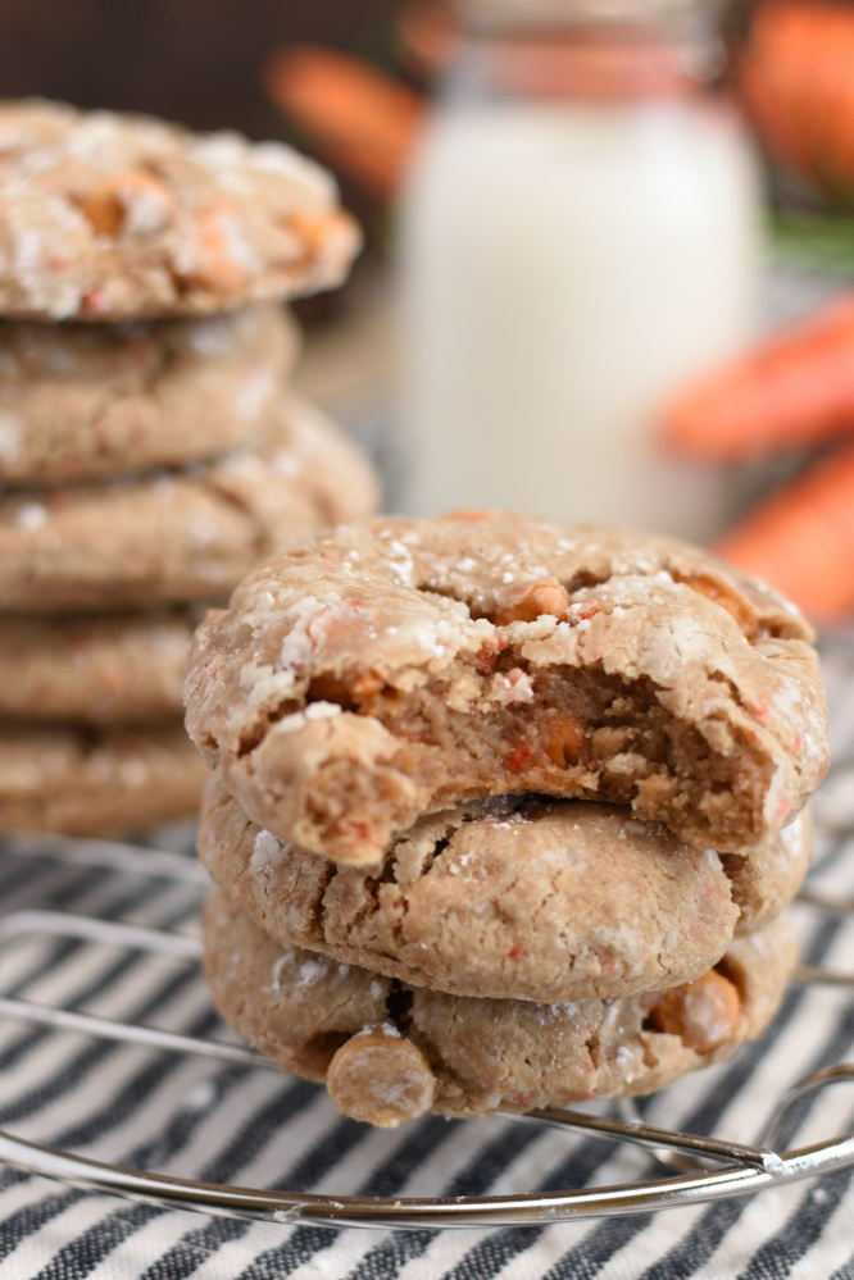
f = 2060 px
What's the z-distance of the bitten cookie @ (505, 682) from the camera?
22.4 cm.
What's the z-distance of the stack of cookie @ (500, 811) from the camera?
23.1 cm.
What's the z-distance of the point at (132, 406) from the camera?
29.2 cm.
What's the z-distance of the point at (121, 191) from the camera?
28.4 cm.
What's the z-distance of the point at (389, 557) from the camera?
24.5 cm.
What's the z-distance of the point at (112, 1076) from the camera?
26.5 cm.
